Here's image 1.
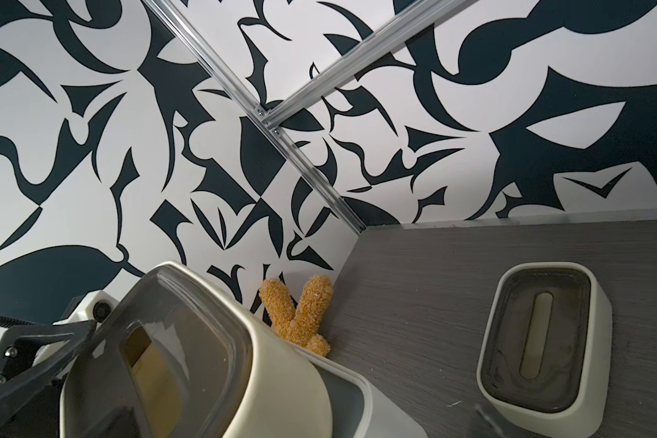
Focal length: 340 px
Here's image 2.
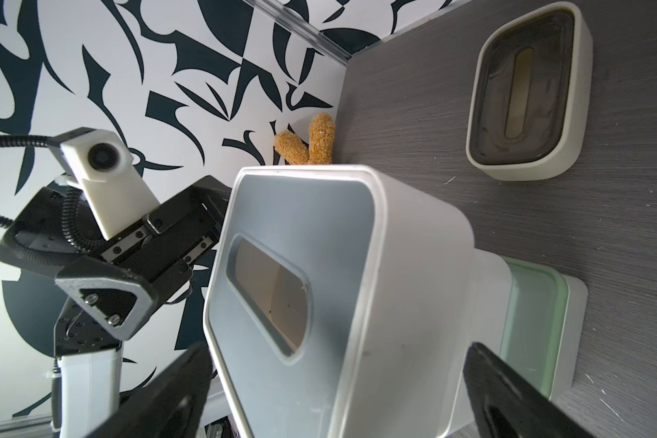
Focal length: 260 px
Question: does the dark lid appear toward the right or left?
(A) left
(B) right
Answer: B

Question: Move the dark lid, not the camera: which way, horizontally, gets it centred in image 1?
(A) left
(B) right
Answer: A

